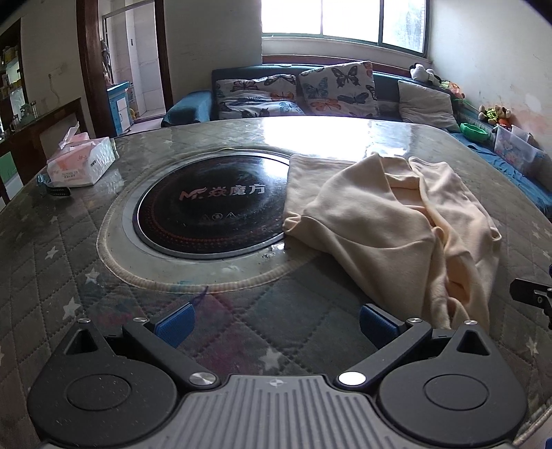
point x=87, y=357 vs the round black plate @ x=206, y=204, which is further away the round black plate @ x=206, y=204
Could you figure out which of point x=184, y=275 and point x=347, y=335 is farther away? point x=184, y=275
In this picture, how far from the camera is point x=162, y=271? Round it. 22 cm
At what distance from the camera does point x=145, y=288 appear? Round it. 20 cm
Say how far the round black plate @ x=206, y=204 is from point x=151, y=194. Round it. 9 cm
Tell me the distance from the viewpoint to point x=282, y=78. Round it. 164 cm
